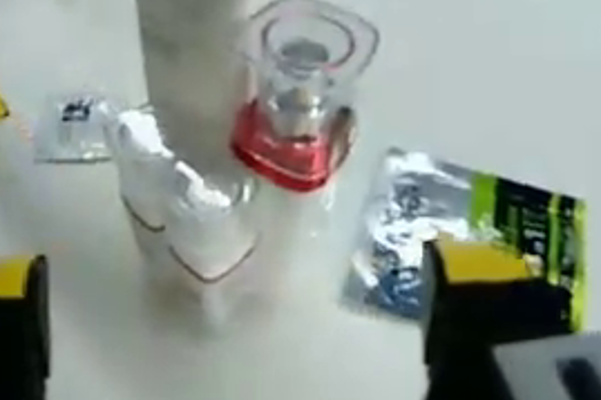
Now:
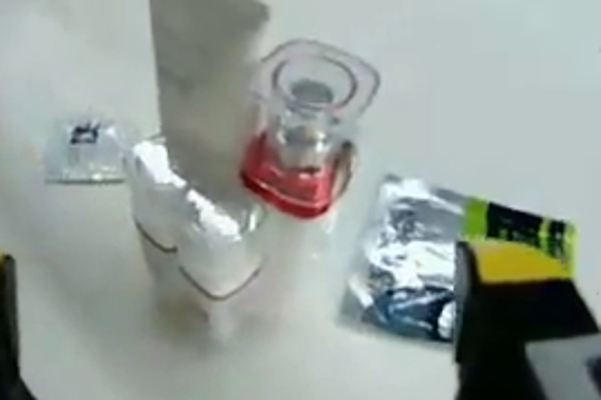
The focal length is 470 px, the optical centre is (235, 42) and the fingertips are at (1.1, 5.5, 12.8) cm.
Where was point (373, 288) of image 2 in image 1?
[378, 268]
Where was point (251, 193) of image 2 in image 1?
[243, 165]
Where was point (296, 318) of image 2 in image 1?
[293, 299]
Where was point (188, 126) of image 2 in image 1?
[175, 92]
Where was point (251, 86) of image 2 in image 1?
[239, 45]
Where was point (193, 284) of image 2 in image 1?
[183, 266]
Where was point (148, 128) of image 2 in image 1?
[136, 97]
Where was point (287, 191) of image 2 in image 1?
[281, 162]
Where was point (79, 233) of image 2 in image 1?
[68, 215]
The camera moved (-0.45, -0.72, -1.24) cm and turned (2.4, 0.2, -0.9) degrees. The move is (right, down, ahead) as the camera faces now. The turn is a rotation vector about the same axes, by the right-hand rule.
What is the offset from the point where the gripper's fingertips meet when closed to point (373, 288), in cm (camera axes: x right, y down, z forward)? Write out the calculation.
Match in image 1: (378, 268)
Lens distortion: too large to triangulate
Estimated depth ≈ 24.1 cm
Right of the camera ≈ 8.1 cm
Down from the camera ≈ 14.5 cm
From the fingertips = (right, down, depth) - fingertips = (8.1, 14.5, 24.1) - (1.1, 5.5, 12.8) = (7.0, 9.0, 11.3) cm
Is that point where the fingertips would close? no
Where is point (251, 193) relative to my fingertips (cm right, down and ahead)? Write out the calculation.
Match in image 1: (243, 165)
Lens distortion: small
Without the rotation = (243, 165) rotated by (-2.4, -0.2, 0.9) degrees = (239, 186)
Parallax in x = 239 - 251 = -12 px
Pixels from centre = 239 - 235 = 4 px
Depth = (focal length × move right - pixels from centre × move ahead) / parallax = (470 × (-0.45) - 4 × (-1.24)) / (-12) = (-211.5 - (-4.96)) / (-12) = -206.54 / (-12) = 17.2 cm
Right of the camera ≈ 0.6 cm
Down from the camera ≈ 5.7 cm
From the fingertips = (right, down, depth) - fingertips = (0.6, 5.7, 17.2) - (1.1, 5.5, 12.8) = (-0.5, 0.2, 4.4) cm
Is that point where the fingertips would close? no
